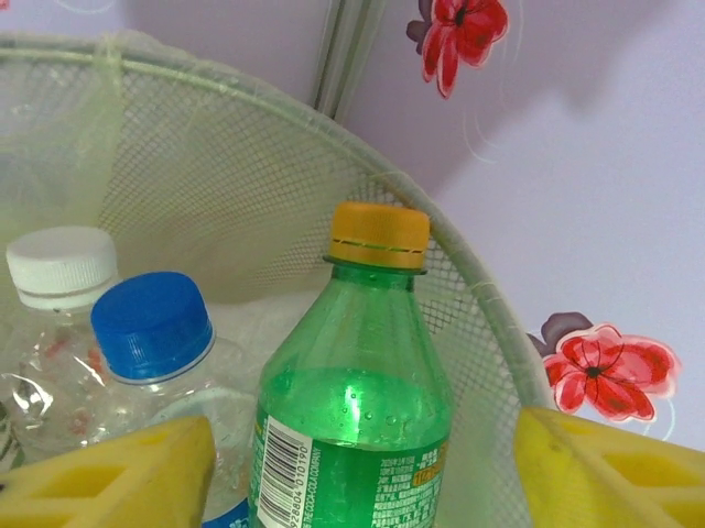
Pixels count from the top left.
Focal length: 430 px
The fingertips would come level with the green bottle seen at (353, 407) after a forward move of 0.019m.
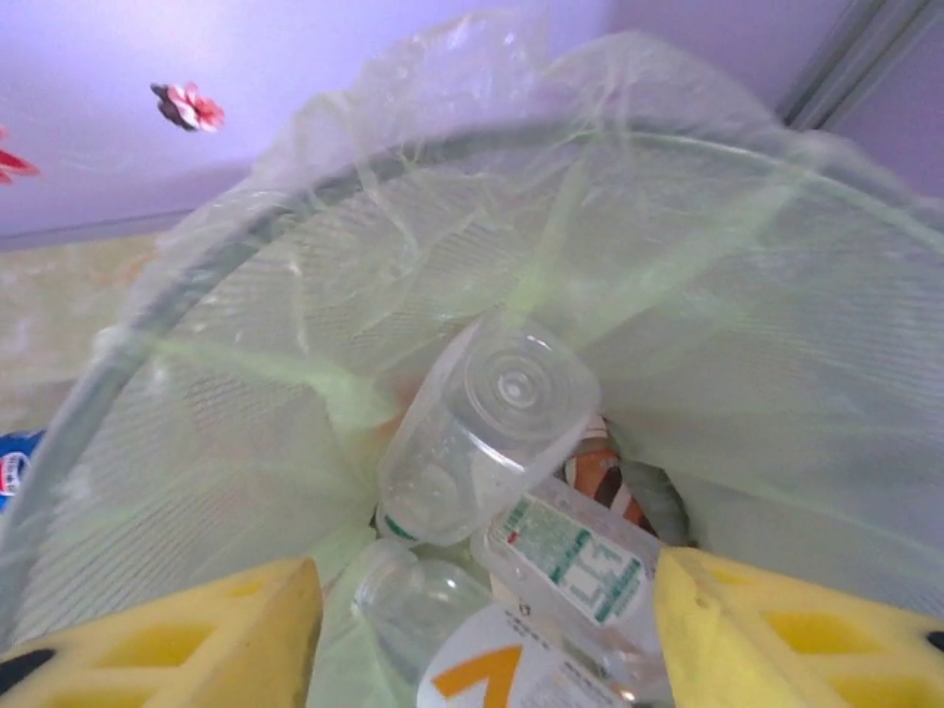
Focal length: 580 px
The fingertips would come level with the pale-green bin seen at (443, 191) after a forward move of 0.083m.
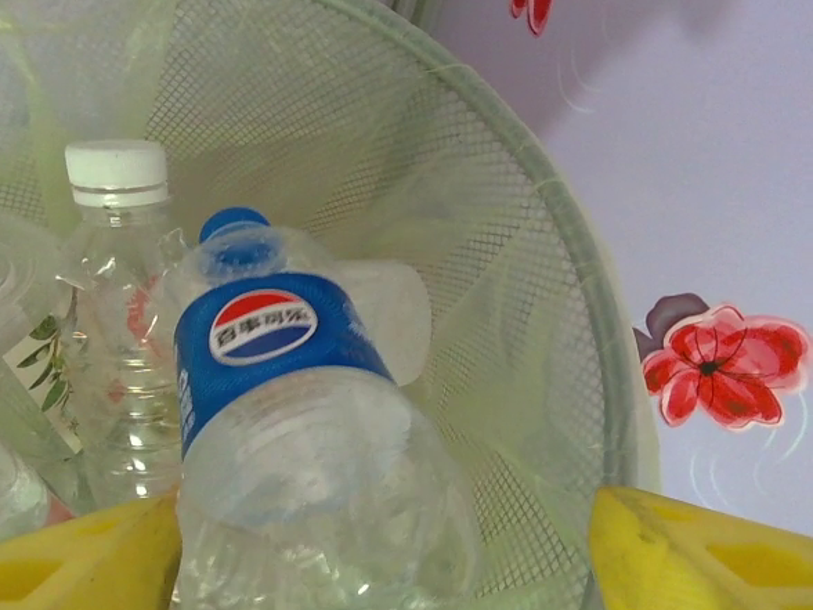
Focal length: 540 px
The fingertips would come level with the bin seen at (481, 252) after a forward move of 0.101m.
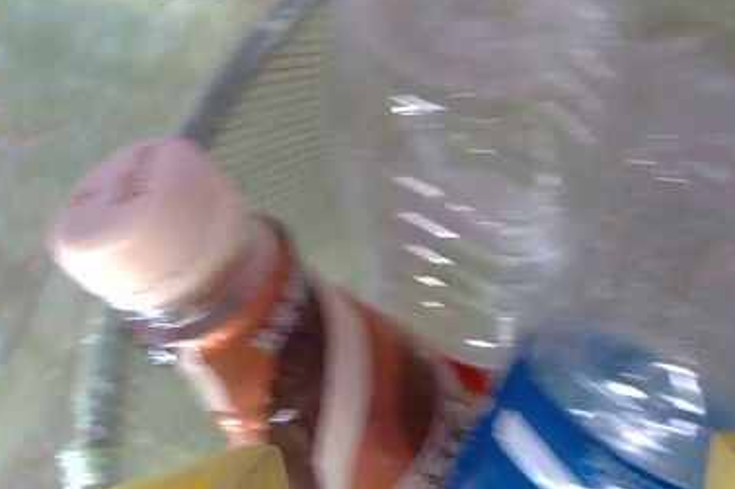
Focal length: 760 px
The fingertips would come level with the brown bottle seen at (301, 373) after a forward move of 0.060m.
